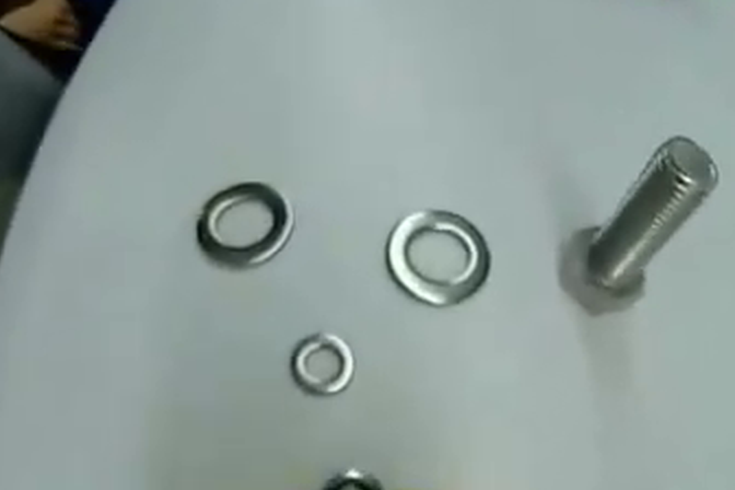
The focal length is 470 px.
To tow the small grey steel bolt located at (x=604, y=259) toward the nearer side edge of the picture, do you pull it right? yes
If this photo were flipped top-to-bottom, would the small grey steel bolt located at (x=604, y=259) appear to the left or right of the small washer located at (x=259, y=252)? right
